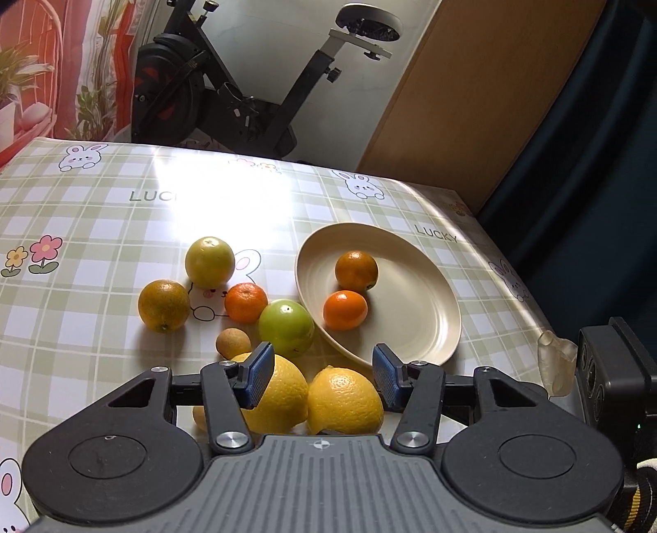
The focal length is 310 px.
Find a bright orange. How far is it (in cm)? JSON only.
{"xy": [345, 308], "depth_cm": 26.2}
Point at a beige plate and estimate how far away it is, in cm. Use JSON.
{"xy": [414, 315], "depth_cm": 32.6}
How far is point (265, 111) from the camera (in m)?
0.93
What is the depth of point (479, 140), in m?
0.55
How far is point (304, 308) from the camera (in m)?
0.24
